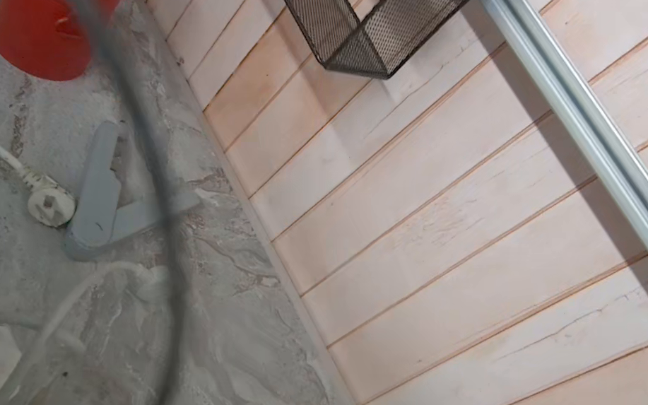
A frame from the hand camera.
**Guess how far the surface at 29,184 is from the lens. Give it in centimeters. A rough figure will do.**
44 cm.

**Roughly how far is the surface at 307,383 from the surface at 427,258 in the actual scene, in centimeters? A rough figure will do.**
19 cm or so.

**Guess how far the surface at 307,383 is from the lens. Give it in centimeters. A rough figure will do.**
The camera is 53 cm from the surface at 307,383.

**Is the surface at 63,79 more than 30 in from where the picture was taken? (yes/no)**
No

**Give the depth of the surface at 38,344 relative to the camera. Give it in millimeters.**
Its depth is about 390 mm.

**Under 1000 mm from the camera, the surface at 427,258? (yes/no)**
Yes

